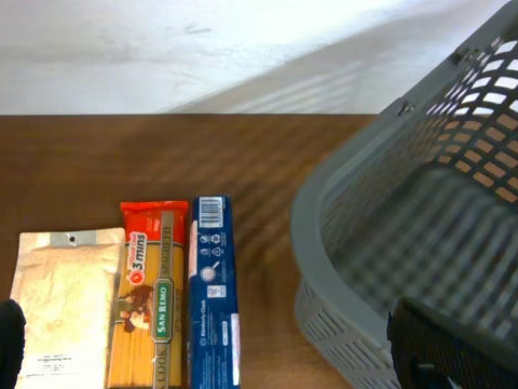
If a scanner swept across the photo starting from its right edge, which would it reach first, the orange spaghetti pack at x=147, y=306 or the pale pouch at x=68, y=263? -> the orange spaghetti pack
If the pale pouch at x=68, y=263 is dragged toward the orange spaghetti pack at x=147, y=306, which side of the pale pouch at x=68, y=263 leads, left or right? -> right
